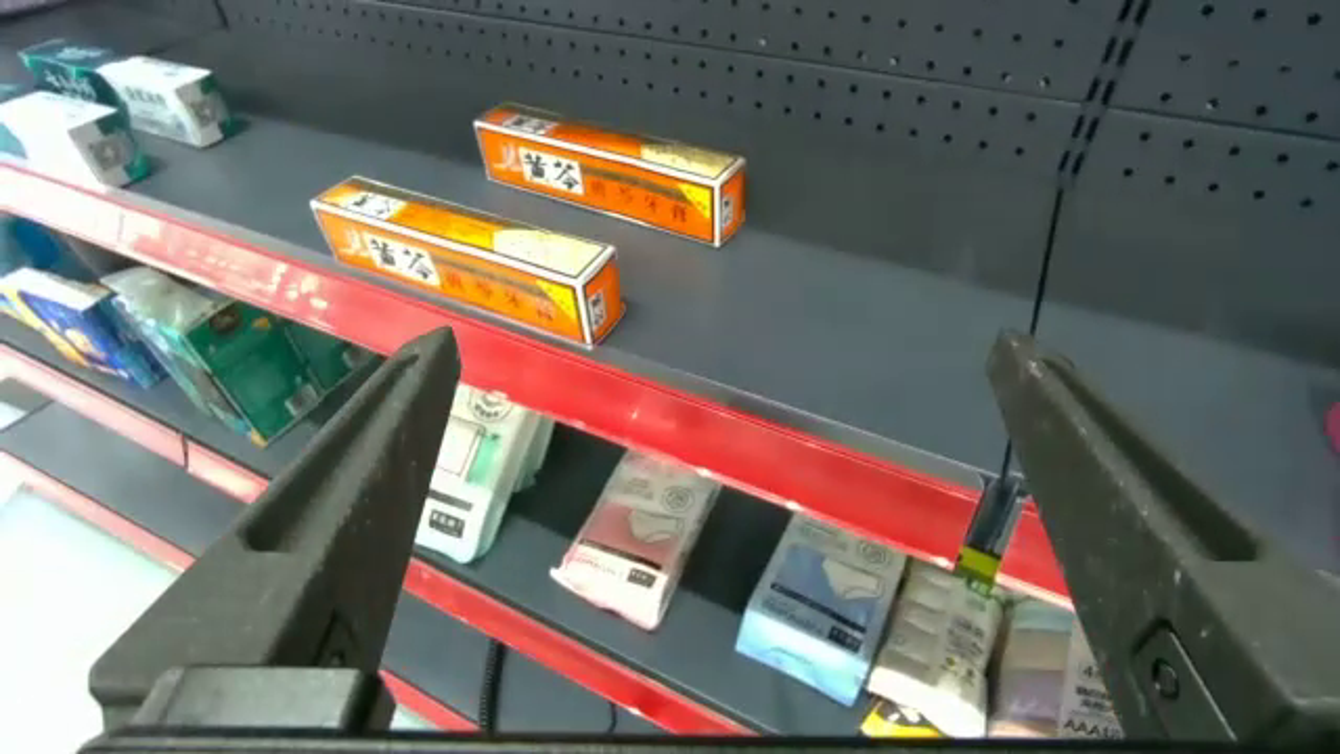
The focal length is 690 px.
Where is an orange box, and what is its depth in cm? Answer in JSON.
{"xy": [666, 185], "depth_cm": 41.7}
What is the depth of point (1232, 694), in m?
0.070
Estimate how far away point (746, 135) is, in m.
0.540
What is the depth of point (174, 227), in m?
0.482
